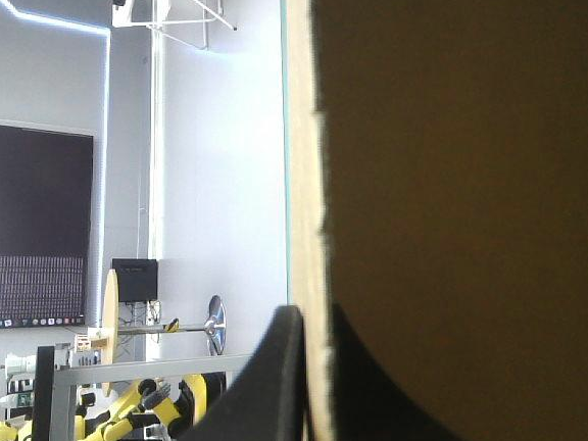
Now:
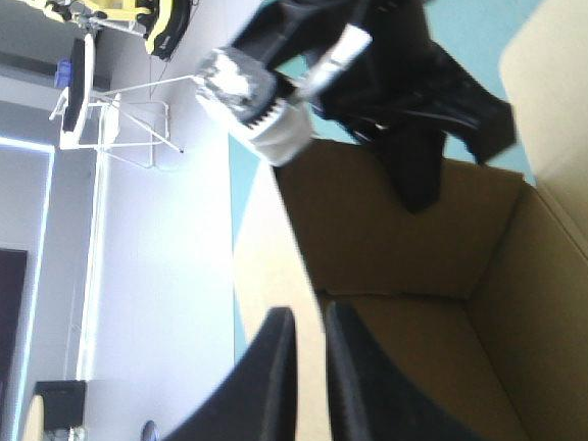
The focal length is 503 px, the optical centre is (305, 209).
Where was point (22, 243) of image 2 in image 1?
[88, 128]
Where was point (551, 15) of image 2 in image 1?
out of view
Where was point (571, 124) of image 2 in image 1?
out of view
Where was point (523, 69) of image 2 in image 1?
out of view
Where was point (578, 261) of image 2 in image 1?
out of view
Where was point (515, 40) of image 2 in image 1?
out of view
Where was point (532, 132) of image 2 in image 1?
out of view
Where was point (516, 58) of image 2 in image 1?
out of view
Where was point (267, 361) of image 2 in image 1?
on the gripper
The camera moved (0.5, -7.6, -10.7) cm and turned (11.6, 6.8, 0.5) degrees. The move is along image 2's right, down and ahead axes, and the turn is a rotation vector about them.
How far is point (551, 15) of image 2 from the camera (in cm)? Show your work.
Same point in image 1: out of view, so can't triangulate
Estimated depth ≈ 35.2 cm
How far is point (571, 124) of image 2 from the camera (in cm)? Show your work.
Same point in image 1: out of view, so can't triangulate
Estimated depth ≈ 32.9 cm
